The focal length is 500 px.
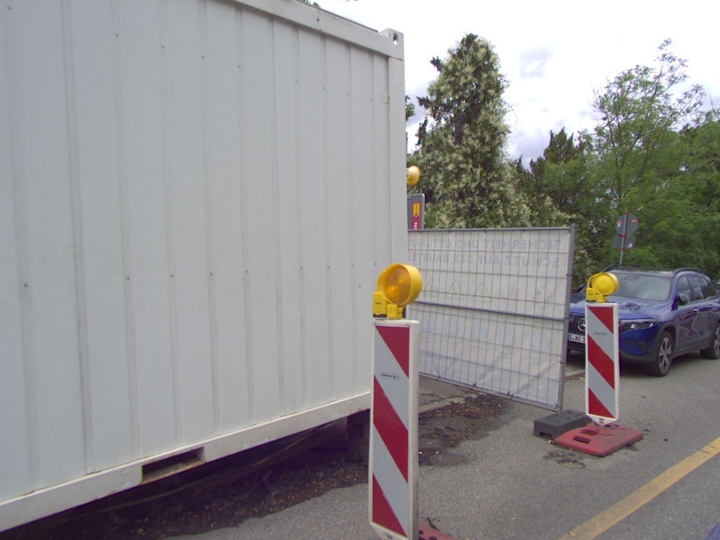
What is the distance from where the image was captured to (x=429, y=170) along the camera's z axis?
52.7 feet

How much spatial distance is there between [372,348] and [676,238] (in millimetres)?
17390

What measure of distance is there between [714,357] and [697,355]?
27 centimetres

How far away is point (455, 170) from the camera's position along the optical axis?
602 inches

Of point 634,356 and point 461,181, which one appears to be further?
point 461,181

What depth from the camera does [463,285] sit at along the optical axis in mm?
5980

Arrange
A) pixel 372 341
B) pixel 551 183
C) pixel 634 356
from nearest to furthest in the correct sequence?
pixel 372 341
pixel 634 356
pixel 551 183

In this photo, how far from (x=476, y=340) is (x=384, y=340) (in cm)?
145

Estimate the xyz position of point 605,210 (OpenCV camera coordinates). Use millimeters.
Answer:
(9539, -2202, 19646)

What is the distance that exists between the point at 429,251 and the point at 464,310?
873 mm

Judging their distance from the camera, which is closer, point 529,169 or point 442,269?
point 442,269

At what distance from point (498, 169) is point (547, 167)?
26.2ft

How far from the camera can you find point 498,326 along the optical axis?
5.62m

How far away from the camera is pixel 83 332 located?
238 centimetres

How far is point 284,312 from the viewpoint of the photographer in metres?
3.21

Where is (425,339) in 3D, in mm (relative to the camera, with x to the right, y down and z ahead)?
(846, 852, 6356)

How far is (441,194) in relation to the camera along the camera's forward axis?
53.1 feet

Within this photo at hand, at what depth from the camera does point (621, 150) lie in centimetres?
1947

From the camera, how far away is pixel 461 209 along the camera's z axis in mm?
14891

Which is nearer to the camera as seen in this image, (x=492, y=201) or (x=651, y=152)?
(x=492, y=201)

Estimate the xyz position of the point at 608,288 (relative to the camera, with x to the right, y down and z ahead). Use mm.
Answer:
(4978, 357, 10097)

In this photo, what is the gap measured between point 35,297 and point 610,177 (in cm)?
2014

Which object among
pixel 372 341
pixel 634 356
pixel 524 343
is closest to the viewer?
pixel 524 343
